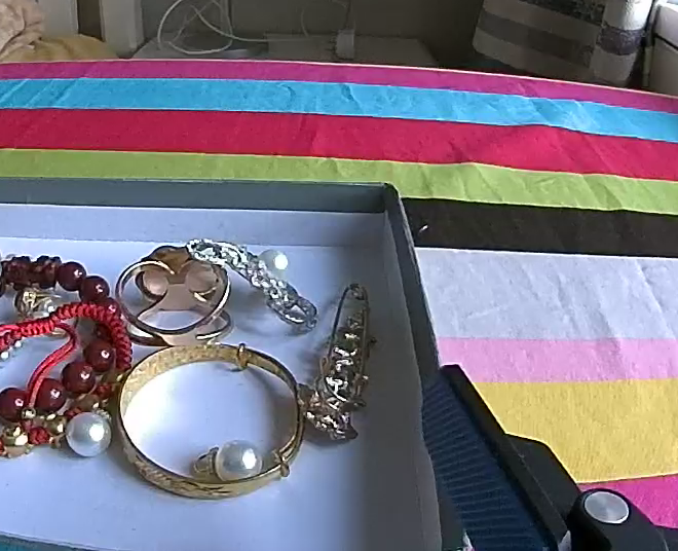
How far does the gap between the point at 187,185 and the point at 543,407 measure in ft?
0.553

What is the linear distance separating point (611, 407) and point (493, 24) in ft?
2.458

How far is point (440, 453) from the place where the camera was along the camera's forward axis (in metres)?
0.106

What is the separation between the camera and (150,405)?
7.62 inches

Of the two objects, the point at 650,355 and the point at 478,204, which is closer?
the point at 650,355

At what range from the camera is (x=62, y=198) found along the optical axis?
0.258m

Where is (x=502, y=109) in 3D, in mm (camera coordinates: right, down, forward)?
(123, -117, 442)

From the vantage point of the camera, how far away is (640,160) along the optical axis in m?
0.389

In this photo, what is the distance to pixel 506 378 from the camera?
22.2cm

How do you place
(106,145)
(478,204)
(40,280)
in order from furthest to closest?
(106,145) → (478,204) → (40,280)

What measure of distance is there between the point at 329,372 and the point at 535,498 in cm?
12.7

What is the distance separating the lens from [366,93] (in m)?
0.449

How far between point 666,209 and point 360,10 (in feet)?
2.838

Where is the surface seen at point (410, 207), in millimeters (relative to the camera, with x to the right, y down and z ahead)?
(36, -34, 317)

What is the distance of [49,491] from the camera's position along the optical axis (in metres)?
0.163

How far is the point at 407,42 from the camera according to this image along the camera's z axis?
108.5cm

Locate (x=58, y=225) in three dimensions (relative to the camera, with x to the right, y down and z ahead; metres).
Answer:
(-0.124, -0.021, 0.260)

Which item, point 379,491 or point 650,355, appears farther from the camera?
point 650,355

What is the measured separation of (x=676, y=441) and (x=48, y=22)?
1186 millimetres

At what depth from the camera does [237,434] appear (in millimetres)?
190

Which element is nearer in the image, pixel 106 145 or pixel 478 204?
pixel 478 204

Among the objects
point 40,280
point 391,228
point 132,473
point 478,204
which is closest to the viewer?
point 132,473

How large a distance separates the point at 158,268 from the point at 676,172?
34.3cm
